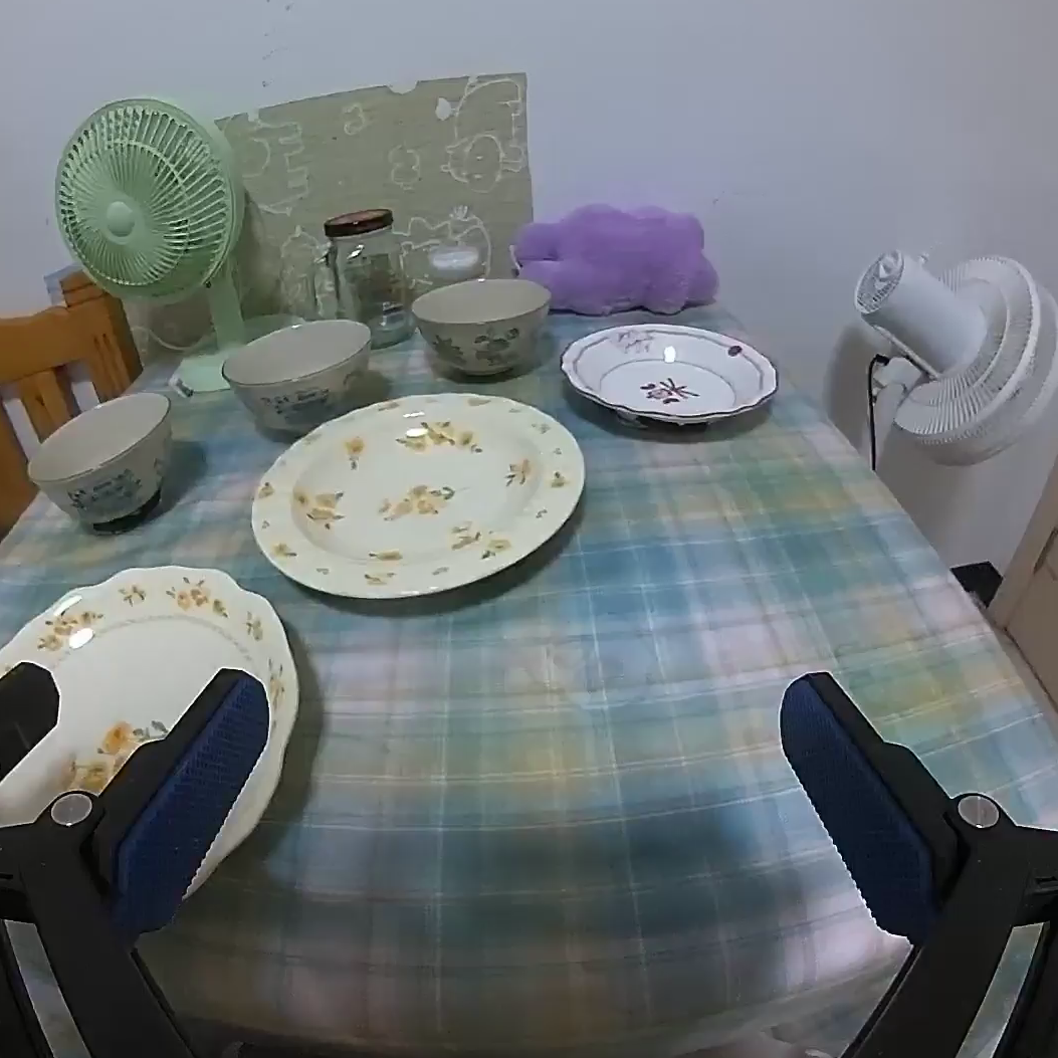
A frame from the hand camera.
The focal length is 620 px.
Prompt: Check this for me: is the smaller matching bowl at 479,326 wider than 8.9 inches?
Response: no

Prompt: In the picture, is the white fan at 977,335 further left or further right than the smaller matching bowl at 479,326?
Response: right

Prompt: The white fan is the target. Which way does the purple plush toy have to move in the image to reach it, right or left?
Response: right

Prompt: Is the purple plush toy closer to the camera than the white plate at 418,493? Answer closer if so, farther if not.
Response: farther

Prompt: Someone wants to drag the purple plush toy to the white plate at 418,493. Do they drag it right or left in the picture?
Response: left

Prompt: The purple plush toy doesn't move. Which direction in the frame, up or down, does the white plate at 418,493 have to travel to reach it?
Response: up

